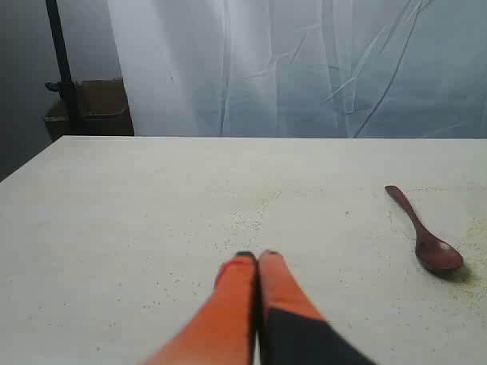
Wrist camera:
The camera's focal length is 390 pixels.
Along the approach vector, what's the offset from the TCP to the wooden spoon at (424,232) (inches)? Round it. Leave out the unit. 11
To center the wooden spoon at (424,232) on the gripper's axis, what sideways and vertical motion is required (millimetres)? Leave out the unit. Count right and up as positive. 184, -140
